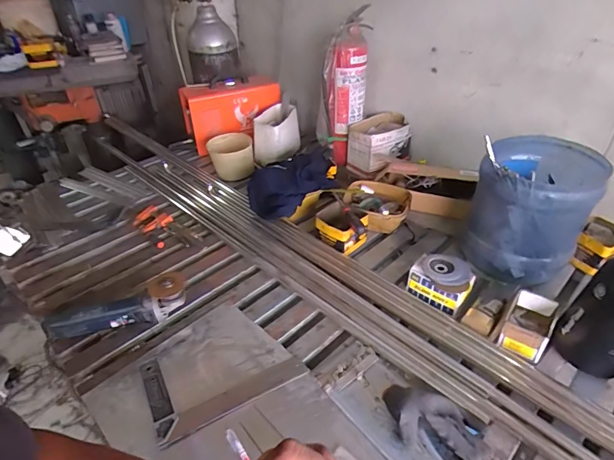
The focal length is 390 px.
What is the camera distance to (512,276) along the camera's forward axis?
93.6 centimetres

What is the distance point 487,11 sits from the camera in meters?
1.062

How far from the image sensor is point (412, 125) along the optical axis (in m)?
1.369

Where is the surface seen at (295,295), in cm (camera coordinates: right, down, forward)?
(-2.9, 16.0, 95.4)

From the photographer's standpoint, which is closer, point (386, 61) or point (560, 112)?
point (560, 112)

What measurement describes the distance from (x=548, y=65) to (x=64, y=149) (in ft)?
8.374

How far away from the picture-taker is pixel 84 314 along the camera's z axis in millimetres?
837

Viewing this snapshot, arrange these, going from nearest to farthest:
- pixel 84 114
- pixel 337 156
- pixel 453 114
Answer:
1. pixel 453 114
2. pixel 337 156
3. pixel 84 114

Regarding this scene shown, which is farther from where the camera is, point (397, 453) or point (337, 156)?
point (337, 156)

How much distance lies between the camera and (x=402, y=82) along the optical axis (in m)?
1.315

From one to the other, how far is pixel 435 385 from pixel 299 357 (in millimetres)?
272

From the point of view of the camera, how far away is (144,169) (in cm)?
145.8

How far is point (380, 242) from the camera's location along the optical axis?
3.666 ft

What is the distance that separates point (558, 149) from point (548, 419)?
22.93 inches

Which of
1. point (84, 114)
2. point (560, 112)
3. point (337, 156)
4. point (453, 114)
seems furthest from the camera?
point (84, 114)

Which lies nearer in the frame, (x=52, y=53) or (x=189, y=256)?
(x=189, y=256)

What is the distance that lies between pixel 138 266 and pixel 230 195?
0.371 meters

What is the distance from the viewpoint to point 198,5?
4.354 feet

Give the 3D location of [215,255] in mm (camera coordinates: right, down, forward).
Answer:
(-252, 70, 1081)

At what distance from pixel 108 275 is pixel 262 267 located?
40.7 cm

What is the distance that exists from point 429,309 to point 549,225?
31.2cm

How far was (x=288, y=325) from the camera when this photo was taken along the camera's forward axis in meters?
0.888

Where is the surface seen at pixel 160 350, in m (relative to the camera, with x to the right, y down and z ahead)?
(-0.318, 0.261, 0.851)
